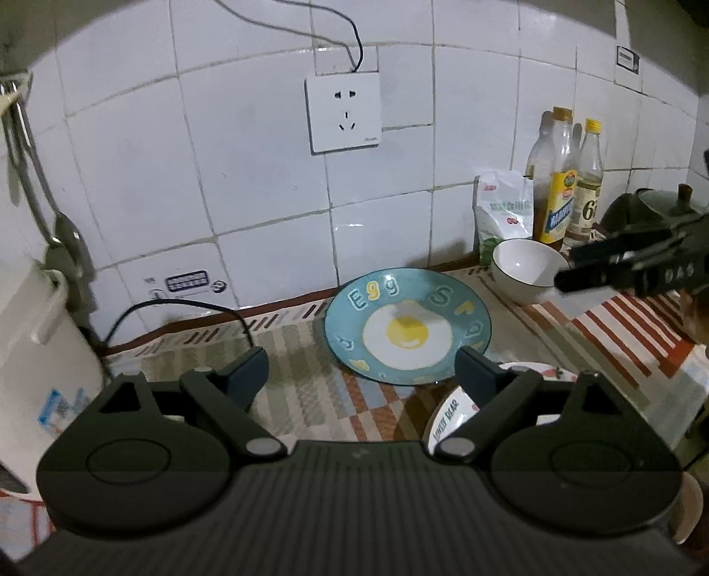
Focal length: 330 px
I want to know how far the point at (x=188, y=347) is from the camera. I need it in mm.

About 398 millimeters from the camera.

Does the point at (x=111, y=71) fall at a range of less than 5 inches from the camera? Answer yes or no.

no

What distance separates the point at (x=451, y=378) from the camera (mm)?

The depth is 346 millimeters.

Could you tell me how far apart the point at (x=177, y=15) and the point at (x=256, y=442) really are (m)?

0.392 meters

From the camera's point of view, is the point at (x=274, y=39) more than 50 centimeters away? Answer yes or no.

no

